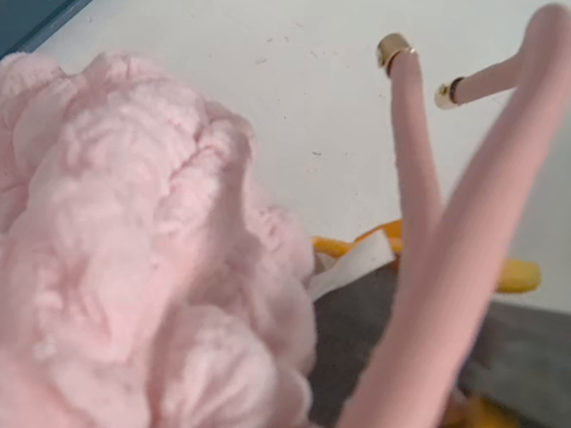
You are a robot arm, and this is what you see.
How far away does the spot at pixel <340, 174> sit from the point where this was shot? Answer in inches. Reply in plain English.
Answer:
Seen from the camera, the spot at pixel <340, 174> lies at a depth of 14 in.
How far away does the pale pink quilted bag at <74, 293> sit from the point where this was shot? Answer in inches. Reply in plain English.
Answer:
Seen from the camera, the pale pink quilted bag at <74, 293> lies at a depth of 3 in.
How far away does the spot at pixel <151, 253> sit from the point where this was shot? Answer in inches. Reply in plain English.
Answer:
Seen from the camera, the spot at pixel <151, 253> lies at a depth of 3 in.
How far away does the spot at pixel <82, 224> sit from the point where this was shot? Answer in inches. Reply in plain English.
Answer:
Seen from the camera, the spot at pixel <82, 224> lies at a depth of 3 in.
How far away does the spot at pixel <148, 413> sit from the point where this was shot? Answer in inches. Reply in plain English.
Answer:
Seen from the camera, the spot at pixel <148, 413> lies at a depth of 3 in.
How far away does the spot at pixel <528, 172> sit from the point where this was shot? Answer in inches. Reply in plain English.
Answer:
Seen from the camera, the spot at pixel <528, 172> lies at a depth of 3 in.
